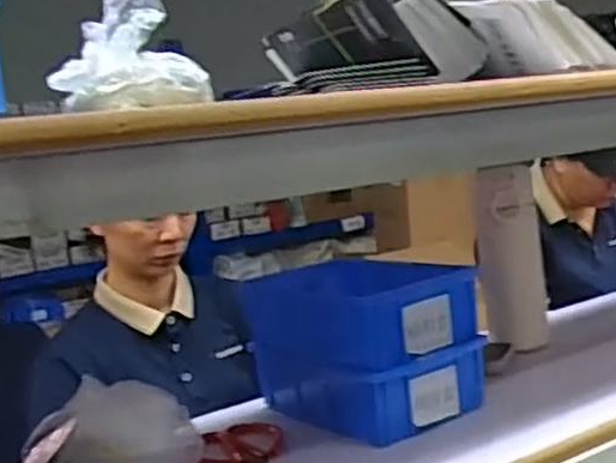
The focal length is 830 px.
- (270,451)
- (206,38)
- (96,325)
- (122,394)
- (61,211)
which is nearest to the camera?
(61,211)

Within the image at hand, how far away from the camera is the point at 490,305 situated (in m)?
0.836

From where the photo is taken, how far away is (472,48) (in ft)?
1.919

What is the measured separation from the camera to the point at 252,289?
0.772 metres

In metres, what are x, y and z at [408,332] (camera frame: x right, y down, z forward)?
(0.078, 0.079, 0.642)

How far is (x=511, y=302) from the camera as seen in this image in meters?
0.836

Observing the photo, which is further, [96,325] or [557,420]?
[96,325]

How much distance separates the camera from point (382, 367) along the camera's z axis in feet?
2.071

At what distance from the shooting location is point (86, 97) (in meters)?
0.423

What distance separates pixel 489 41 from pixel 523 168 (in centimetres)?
25.7

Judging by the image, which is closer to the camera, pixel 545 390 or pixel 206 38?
pixel 545 390

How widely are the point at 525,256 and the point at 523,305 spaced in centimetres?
5.1

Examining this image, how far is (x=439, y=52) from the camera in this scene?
1.875 feet

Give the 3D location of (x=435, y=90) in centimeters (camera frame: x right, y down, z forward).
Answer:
(7.6, -8.4, 49.5)

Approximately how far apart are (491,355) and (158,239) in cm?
59.8

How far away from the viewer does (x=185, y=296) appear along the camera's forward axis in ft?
4.288

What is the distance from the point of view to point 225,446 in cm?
66.8

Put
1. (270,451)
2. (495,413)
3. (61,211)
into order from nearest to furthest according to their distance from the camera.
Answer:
(61,211) → (270,451) → (495,413)

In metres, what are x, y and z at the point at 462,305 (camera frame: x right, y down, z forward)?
(0.128, 0.061, 0.681)

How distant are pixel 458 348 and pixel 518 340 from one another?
0.192m

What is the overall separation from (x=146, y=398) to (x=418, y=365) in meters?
0.220

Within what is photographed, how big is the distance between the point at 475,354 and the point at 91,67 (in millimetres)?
390

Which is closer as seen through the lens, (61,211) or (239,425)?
(61,211)
